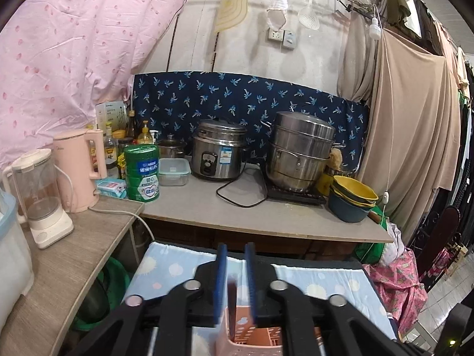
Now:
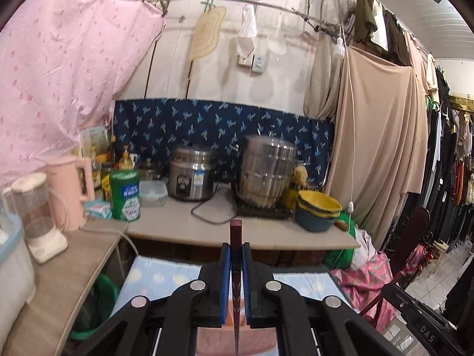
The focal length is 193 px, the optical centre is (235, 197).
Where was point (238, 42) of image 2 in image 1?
[268, 15]
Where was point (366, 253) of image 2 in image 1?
[395, 249]
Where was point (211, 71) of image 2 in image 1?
[238, 45]
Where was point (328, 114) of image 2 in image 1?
[363, 97]
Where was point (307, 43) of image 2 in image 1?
[339, 22]
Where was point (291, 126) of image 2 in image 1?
[324, 107]
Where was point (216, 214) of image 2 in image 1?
[243, 196]
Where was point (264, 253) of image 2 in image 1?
[294, 242]
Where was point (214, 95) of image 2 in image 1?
[242, 69]
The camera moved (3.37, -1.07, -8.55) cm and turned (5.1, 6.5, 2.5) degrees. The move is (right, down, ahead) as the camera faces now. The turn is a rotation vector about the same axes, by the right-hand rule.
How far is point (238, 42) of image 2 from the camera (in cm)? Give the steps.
Match in image 1: (268, 15)
Lens distortion: too large to triangulate
Depth ≈ 80.9 cm
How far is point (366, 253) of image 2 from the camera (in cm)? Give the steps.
Match in image 1: (395, 249)
Lens distortion: too large to triangulate
Depth ≈ 91.2 cm
